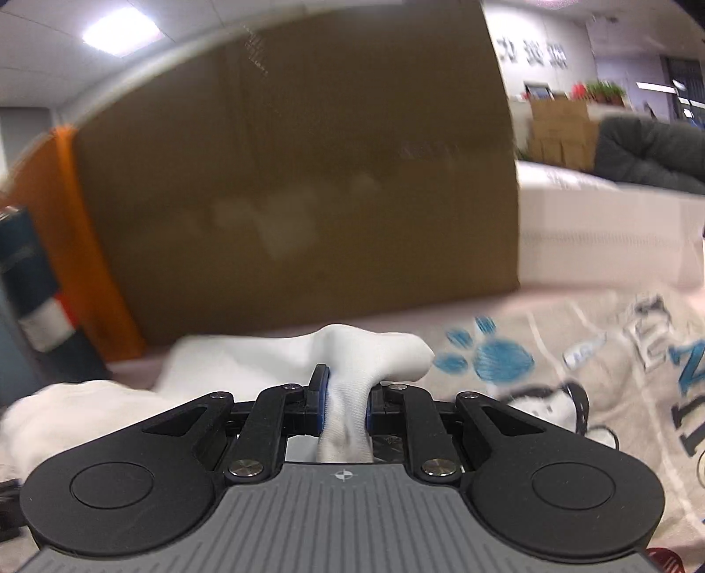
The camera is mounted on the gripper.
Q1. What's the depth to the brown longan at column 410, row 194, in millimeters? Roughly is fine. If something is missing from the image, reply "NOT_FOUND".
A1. NOT_FOUND

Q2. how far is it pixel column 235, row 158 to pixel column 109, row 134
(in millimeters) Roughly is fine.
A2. It's about 134 mm.

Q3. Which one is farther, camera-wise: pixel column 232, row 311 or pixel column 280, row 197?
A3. Pixel column 232, row 311 lies farther out.

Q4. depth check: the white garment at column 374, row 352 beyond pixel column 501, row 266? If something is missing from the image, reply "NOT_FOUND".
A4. no

